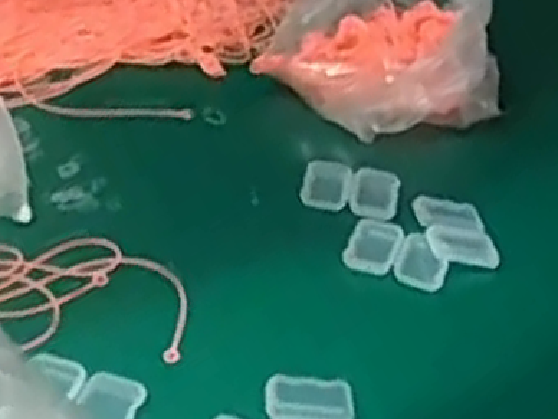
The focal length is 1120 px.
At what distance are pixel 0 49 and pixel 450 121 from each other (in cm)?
41.7

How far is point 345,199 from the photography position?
36.07 inches

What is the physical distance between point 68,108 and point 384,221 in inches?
11.69

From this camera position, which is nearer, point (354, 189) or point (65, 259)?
point (65, 259)

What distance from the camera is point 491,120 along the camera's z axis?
1044mm

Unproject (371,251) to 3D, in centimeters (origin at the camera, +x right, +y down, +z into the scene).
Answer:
(7.2, 3.2, 86.1)

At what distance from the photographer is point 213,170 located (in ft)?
3.028

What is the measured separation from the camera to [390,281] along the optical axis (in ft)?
2.759

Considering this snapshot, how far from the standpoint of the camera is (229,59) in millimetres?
1084

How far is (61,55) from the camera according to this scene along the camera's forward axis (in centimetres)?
103.0

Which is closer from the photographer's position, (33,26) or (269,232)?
(269,232)

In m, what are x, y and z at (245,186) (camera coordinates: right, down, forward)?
(-0.027, -0.019, 0.904)

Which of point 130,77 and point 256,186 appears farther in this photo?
point 130,77

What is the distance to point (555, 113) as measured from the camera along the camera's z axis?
41.78 inches

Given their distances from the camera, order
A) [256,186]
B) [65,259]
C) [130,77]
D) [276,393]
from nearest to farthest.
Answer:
[276,393]
[65,259]
[256,186]
[130,77]

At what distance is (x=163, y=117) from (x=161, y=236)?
0.175 m

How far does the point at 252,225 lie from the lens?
0.864m

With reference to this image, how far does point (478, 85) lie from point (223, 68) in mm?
241

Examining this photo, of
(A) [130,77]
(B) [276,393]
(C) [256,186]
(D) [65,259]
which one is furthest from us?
(A) [130,77]

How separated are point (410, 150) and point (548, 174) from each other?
13.1 cm

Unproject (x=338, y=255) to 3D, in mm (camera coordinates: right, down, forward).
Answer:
(45, 35, 849)

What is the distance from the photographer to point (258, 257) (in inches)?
33.22

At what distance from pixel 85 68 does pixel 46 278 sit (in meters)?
0.290
